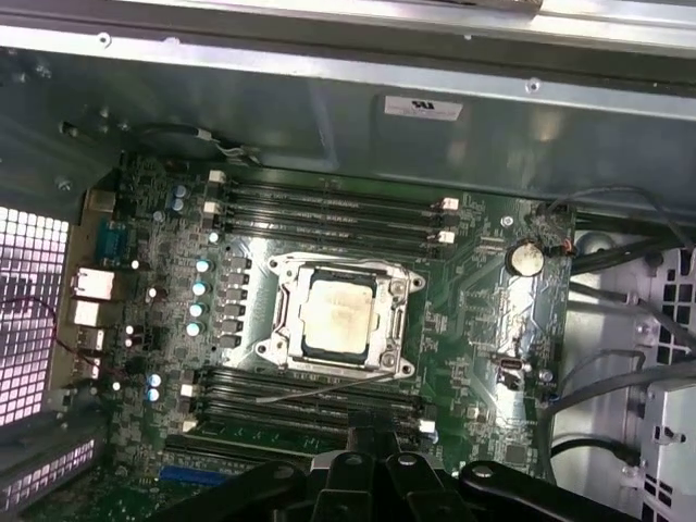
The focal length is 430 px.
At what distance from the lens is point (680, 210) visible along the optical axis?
261mm

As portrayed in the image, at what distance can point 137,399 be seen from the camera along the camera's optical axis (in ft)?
0.941

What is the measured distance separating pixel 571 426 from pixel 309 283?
19.9 cm

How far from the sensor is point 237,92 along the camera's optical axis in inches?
7.24

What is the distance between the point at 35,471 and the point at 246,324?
0.442ft

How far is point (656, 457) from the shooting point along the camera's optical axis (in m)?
0.192

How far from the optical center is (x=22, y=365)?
0.232m

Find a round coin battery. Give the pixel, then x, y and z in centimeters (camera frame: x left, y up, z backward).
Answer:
(525, 257), at (-11.4, 0.6, -27.4)

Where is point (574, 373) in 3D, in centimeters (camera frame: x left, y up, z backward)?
(-15.3, -7.2, -28.8)

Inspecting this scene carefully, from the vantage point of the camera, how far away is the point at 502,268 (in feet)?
0.919

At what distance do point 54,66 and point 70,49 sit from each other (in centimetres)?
3.5

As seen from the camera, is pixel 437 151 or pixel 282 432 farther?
pixel 282 432

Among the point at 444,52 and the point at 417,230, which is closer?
the point at 444,52

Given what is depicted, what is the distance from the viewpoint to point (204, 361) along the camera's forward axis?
0.939 feet

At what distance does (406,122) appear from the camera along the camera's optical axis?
19.2 cm

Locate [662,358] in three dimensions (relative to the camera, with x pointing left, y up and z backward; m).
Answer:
(-0.202, -0.059, -0.273)

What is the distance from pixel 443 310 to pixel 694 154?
15.2cm

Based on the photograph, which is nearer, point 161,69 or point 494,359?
point 161,69
